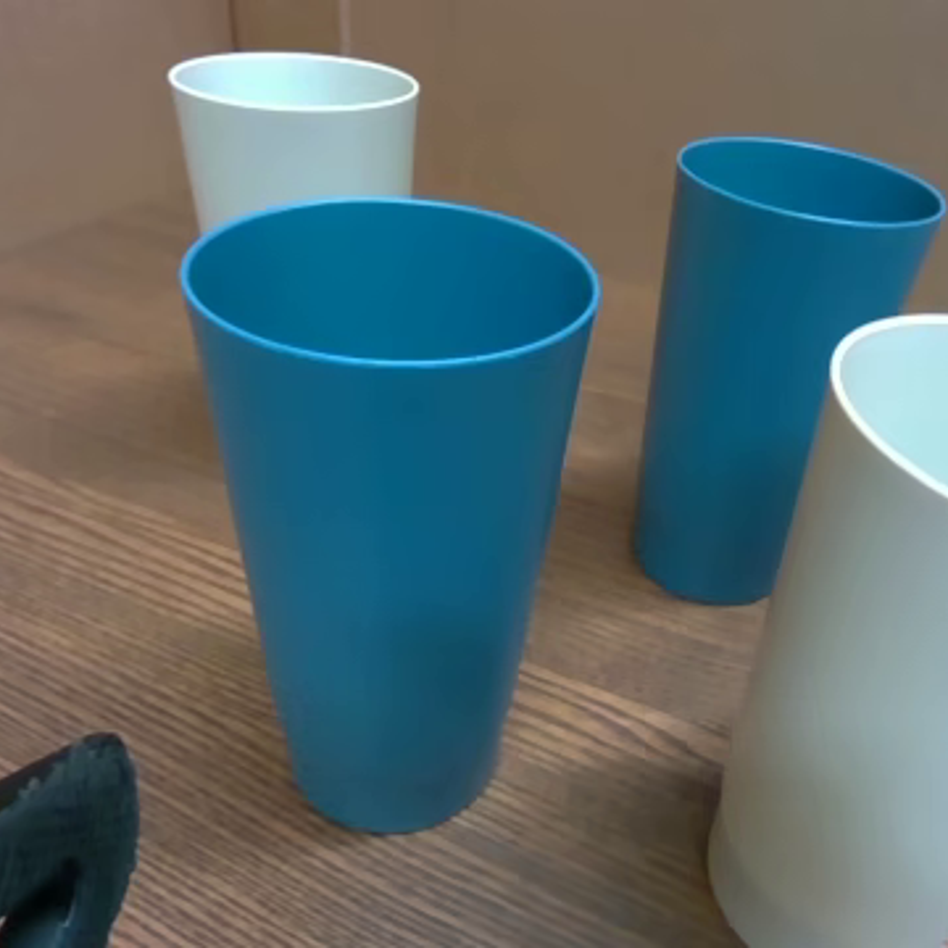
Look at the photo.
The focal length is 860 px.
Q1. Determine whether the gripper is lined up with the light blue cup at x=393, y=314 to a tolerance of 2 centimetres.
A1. No.

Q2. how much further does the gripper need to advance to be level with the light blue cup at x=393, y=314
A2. About 16.1 centimetres.

